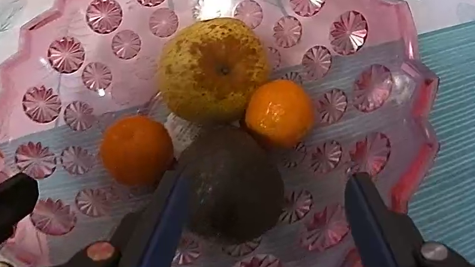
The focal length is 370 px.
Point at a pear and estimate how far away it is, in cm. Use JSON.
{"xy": [214, 71], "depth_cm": 20.6}
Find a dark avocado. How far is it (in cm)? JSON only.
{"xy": [235, 191], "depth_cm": 16.0}
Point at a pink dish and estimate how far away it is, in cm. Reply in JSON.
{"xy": [409, 92], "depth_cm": 18.2}
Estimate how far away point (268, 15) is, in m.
0.265
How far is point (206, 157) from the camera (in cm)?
17.4
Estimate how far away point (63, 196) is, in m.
0.192
